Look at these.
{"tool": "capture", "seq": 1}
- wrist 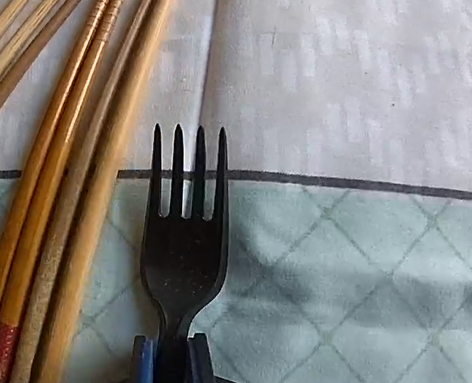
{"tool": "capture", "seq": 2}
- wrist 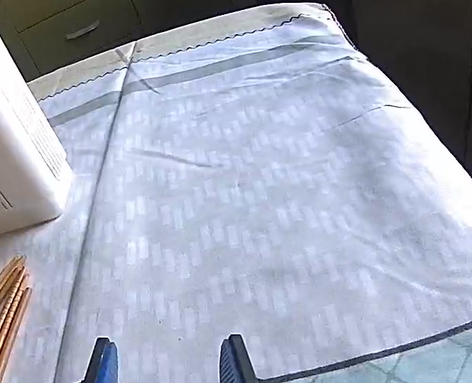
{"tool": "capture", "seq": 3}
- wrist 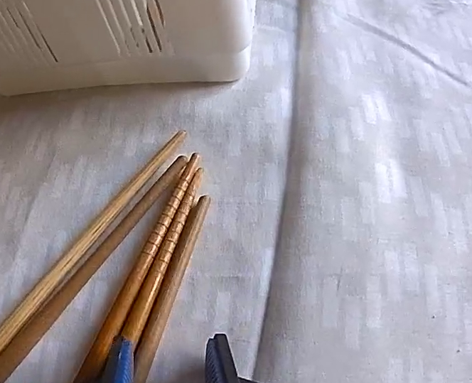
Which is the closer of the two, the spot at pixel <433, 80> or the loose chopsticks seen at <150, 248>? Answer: Should be the loose chopsticks seen at <150, 248>.
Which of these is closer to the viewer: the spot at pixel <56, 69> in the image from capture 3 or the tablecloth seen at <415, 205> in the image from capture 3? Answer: The tablecloth seen at <415, 205> in the image from capture 3 is in front.
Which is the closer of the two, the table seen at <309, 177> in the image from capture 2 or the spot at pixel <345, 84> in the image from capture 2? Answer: I'd say the table seen at <309, 177> in the image from capture 2.
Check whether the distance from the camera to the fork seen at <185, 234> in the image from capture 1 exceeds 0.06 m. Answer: yes
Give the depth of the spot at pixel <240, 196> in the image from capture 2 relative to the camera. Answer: I'd estimate 0.250 m.
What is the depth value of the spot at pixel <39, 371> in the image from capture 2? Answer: Its depth is about 0.190 m.
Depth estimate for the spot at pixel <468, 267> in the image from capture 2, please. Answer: I'd say 0.184 m.
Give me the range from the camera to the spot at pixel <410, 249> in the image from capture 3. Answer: Roughly 0.139 m.
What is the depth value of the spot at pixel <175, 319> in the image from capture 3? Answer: The camera is 0.133 m from the spot at pixel <175, 319> in the image from capture 3.
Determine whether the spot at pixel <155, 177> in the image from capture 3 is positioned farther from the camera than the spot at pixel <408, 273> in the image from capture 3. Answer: yes
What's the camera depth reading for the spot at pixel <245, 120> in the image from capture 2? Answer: Maybe 0.307 m.
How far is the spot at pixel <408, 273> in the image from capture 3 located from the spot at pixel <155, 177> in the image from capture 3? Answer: Estimated: 0.098 m.
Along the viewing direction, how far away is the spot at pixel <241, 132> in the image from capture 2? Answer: Roughly 0.296 m from the viewpoint.
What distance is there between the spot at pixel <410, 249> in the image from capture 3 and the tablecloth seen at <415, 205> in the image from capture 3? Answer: ~0.018 m
